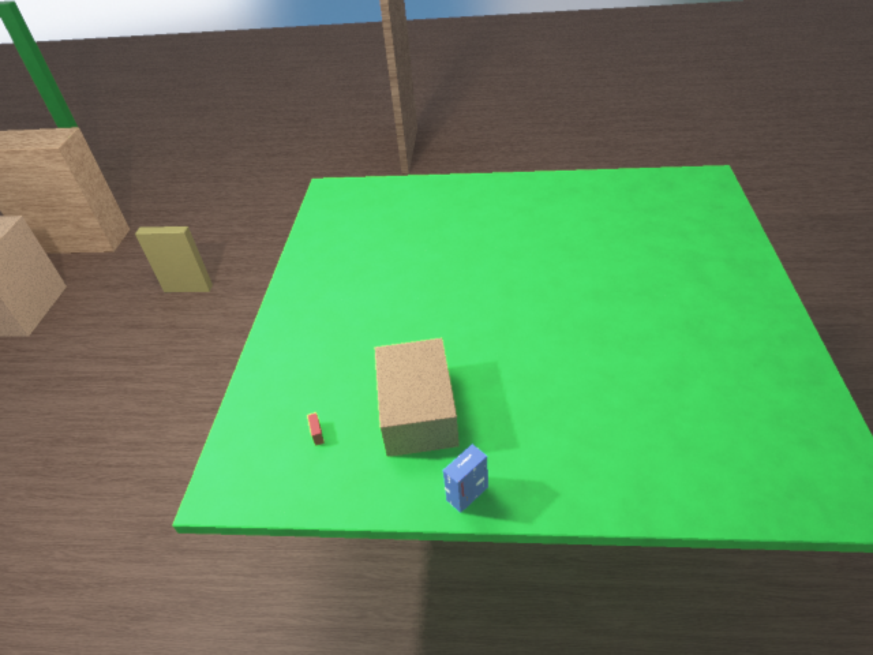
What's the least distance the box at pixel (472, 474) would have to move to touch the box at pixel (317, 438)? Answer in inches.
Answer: approx. 10.3 inches
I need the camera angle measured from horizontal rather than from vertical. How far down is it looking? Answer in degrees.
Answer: approx. 44°
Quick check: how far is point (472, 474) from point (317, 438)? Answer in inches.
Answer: approx. 12.5 inches
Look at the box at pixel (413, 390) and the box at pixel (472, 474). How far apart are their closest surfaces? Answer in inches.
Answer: approx. 2.6 inches
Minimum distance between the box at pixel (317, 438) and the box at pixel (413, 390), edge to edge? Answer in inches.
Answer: approx. 4.5 inches
